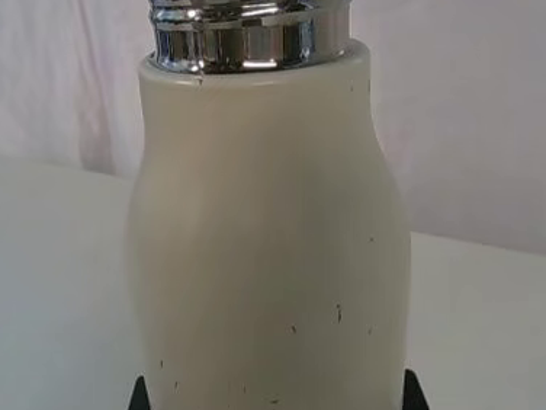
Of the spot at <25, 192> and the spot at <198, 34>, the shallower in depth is the spot at <198, 34>.
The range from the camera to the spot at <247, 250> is 11 cm.
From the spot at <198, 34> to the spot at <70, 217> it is 46 cm.
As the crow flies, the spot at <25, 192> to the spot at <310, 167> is 55 cm.
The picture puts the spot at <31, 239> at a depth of 49 cm.
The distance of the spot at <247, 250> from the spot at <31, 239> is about 44 cm.
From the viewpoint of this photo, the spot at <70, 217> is 53 cm away.
